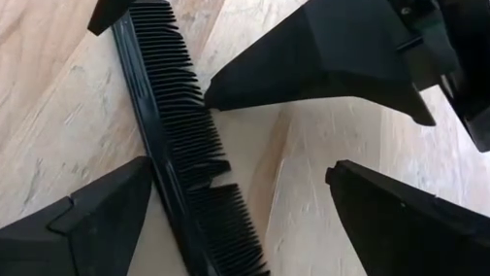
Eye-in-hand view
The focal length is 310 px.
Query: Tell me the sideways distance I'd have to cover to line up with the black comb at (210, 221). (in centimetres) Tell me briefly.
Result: My estimate is 1.0 cm left.
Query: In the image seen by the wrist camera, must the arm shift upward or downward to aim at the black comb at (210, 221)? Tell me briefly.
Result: Down in the wrist-cam view.
